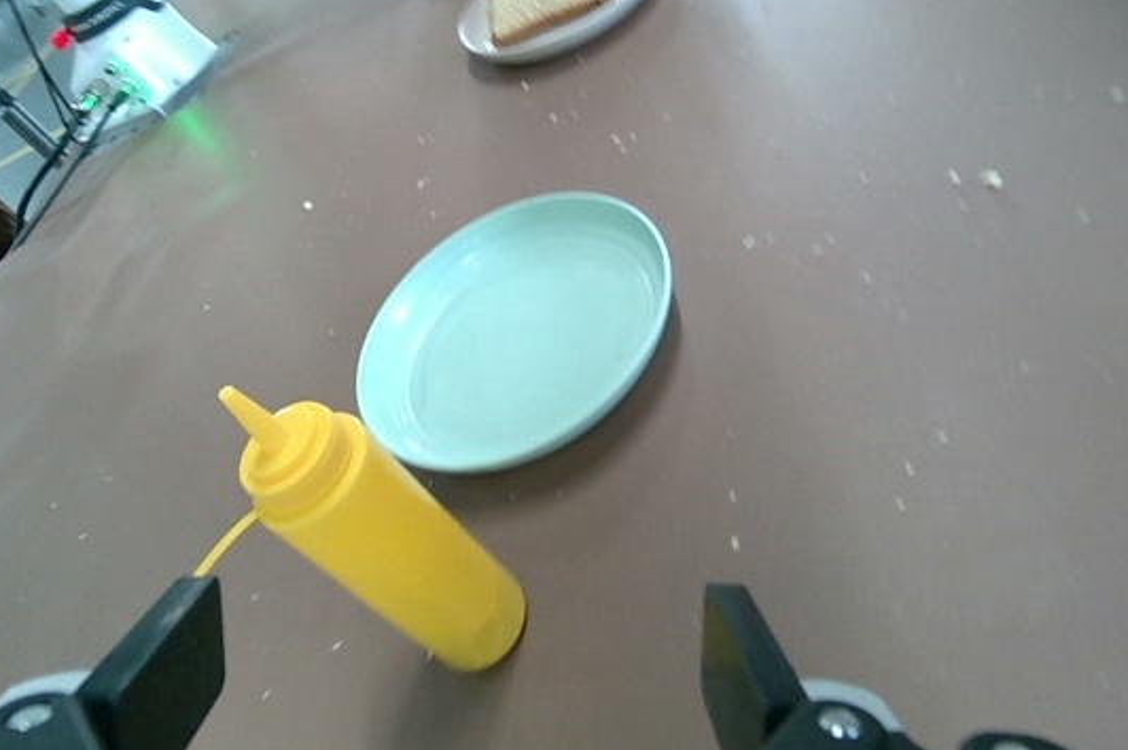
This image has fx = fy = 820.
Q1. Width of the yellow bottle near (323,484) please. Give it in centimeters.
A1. roughly 4.5 cm

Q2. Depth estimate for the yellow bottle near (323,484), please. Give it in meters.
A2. roughly 0.271 m

